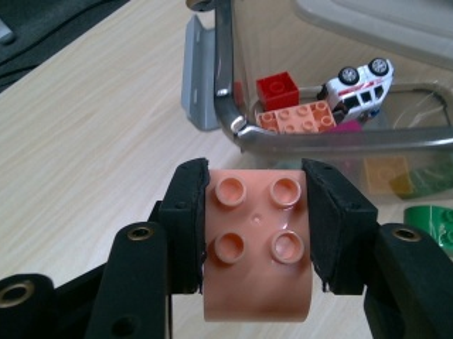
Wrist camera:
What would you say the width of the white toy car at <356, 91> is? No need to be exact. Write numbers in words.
six centimetres
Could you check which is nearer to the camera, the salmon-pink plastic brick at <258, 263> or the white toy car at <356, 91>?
the salmon-pink plastic brick
